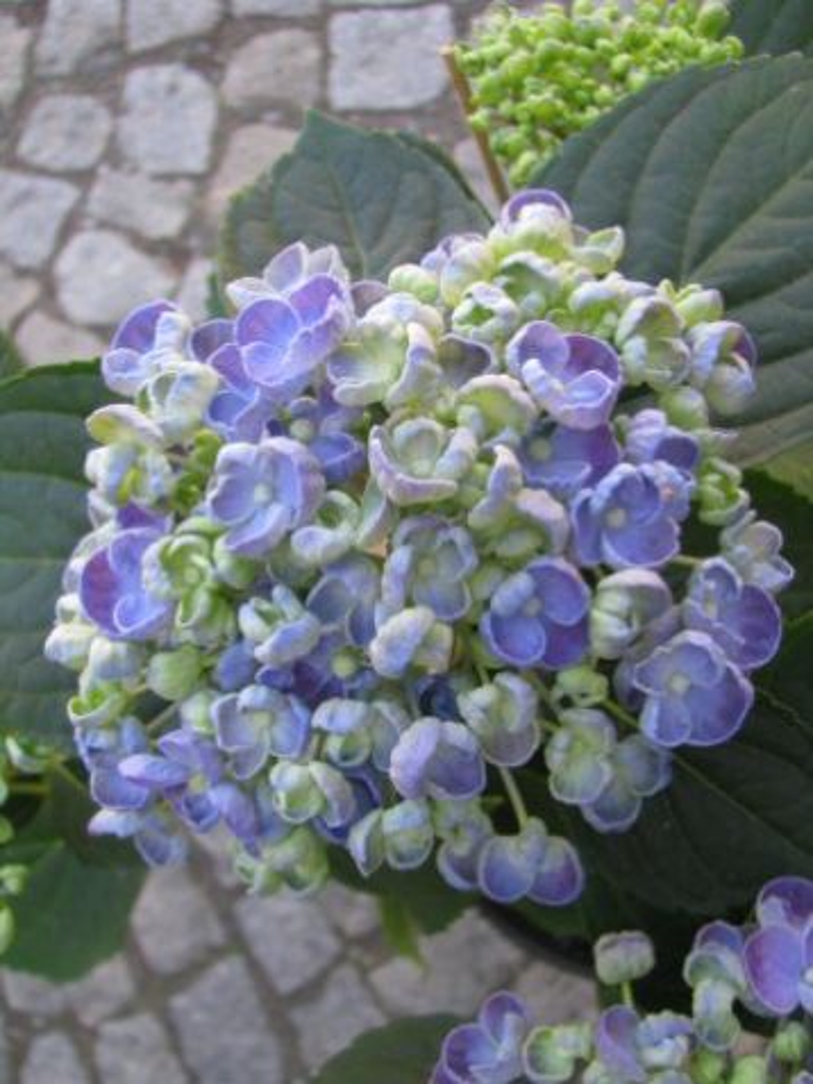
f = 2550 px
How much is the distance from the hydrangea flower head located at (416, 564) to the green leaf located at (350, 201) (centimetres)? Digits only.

17.5

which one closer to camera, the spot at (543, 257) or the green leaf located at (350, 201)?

spot at (543, 257)

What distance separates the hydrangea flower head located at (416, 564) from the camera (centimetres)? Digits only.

52.2

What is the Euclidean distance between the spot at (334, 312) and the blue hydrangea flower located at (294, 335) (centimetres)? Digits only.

1.3

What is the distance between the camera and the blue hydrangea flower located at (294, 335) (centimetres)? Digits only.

54.4

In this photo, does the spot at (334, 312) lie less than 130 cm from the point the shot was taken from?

Yes.

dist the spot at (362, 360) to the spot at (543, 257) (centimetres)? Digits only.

5.0

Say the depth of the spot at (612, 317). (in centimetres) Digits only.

54.9

